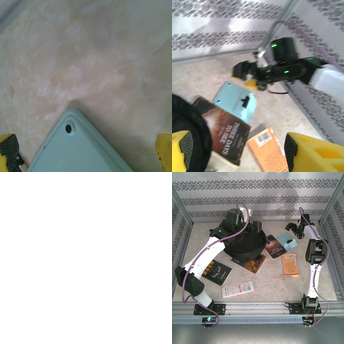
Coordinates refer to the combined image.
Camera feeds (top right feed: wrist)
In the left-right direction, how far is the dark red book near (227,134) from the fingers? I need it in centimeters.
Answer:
3.4 to the left
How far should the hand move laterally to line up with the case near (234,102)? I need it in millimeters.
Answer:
13 to the left
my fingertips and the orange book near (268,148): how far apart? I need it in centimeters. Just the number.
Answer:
40.4
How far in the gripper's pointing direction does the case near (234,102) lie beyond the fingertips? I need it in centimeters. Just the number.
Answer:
35.4
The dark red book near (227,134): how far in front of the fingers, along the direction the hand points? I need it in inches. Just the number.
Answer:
10.3
